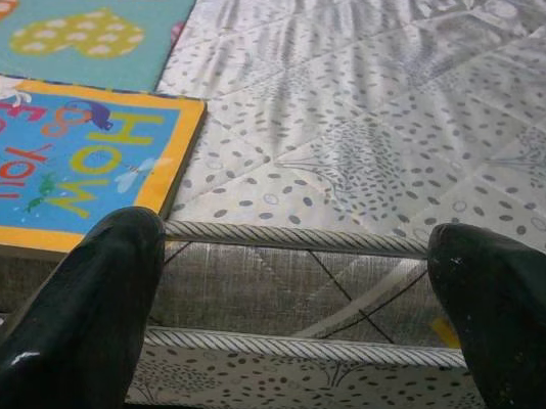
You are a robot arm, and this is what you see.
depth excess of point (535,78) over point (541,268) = 0.34 metres
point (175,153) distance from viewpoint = 0.28 metres
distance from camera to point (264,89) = 0.37 metres
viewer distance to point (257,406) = 0.34 metres
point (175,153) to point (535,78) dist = 0.36 metres
